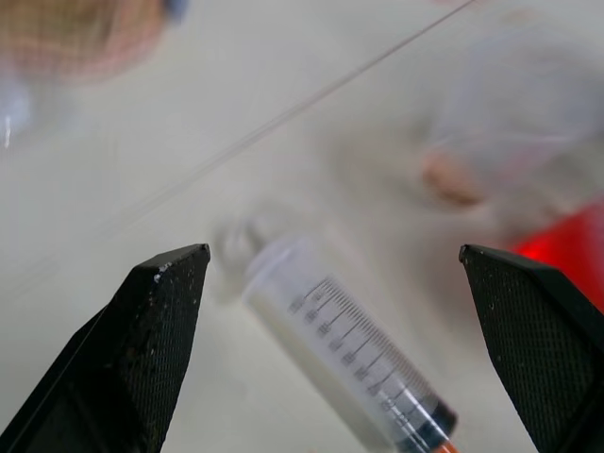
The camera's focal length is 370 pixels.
Q: How far does the camera sit from the point at (17, 58)?
1. 594mm
2. 286mm
3. 412mm
A: 2
Q: Give the depth of the point at (186, 276) relative to the camera.
1. 144mm
2. 86mm
A: 2
Q: Say the depth of the point at (310, 376).
1. 390mm
2. 216mm
3. 120mm
A: 2
Q: The point at (168, 13) is further than the point at (132, 377) by how much?
1. 476mm
2. 278mm
A: 2
Q: Estimate how far from the lens the point at (343, 400) is.
1. 212mm
2. 819mm
3. 1609mm
4. 417mm
A: 1
Q: Estimate how far from the lens the point at (242, 151) is.
1. 279mm
2. 581mm
A: 1
Q: How far does the point at (132, 377) sit from the point at (242, 151)?
1. 108mm
2. 159mm
3. 234mm
4. 73mm
A: 3
Q: What's the straight distance from the point at (17, 58) over to the point at (168, 13)?
1. 72mm
2. 130mm
A: 2
